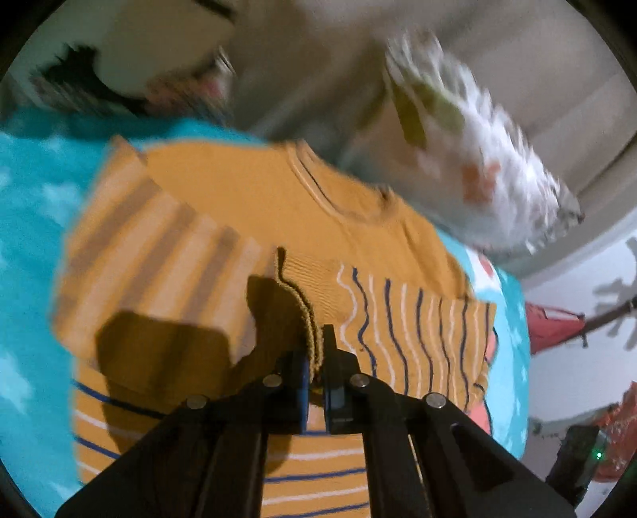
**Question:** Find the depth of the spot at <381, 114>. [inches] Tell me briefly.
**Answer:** Seen from the camera, the spot at <381, 114> lies at a depth of 8.6 inches.

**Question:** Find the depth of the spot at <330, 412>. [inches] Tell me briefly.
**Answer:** Seen from the camera, the spot at <330, 412> lies at a depth of 2.6 inches.

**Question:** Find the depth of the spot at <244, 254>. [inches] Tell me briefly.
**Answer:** Seen from the camera, the spot at <244, 254> lies at a depth of 6.2 inches.

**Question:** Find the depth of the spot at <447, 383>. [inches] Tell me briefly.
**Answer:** Seen from the camera, the spot at <447, 383> lies at a depth of 7.5 inches.

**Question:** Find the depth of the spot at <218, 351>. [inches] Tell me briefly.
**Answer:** Seen from the camera, the spot at <218, 351> lies at a depth of 4.8 inches.

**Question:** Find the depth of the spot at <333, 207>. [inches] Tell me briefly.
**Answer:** Seen from the camera, the spot at <333, 207> lies at a depth of 9.0 inches.

